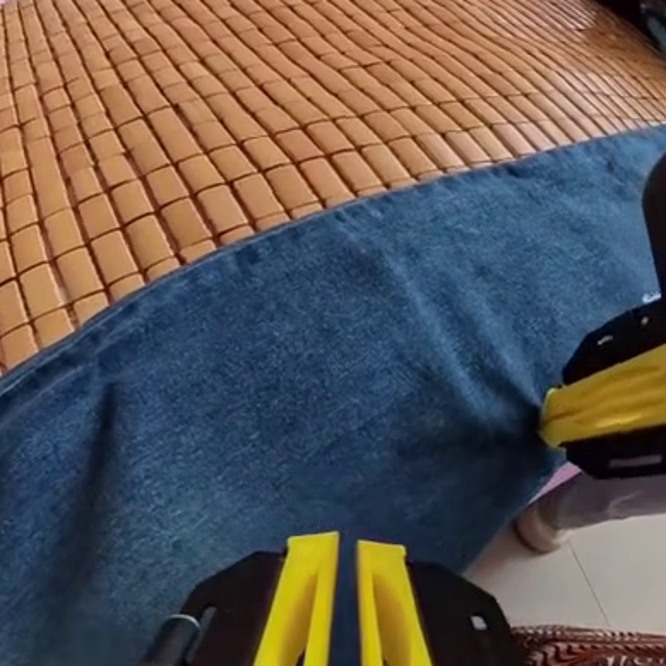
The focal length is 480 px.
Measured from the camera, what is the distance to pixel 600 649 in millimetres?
353

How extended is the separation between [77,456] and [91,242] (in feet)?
0.548

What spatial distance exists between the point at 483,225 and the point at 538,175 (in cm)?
9.1

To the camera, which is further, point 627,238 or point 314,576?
point 627,238

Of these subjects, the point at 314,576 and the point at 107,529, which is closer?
the point at 314,576

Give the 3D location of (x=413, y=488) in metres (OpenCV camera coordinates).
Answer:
(0.045, 0.084, 0.254)

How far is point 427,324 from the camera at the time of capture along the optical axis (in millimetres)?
303

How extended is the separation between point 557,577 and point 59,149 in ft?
3.232

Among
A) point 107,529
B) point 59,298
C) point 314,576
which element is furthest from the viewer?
point 59,298

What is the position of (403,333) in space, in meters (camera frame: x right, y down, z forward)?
(0.042, -0.001, 0.297)

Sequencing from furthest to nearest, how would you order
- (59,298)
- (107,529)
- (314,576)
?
(59,298), (107,529), (314,576)

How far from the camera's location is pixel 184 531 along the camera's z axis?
0.720 feet

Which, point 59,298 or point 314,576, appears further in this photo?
point 59,298

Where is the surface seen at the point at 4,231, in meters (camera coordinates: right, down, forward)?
(-0.244, -0.098, 0.337)

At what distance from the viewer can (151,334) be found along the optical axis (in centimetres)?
27.0

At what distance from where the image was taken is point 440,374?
289 mm

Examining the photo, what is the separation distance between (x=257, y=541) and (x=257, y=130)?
12.92 inches

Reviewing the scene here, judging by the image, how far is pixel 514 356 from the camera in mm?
302

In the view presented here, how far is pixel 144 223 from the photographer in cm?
34.3

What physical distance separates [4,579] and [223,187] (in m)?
0.293

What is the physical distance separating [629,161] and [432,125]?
0.623 feet

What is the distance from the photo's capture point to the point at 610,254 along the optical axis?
1.190 feet

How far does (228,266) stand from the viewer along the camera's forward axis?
0.984 feet
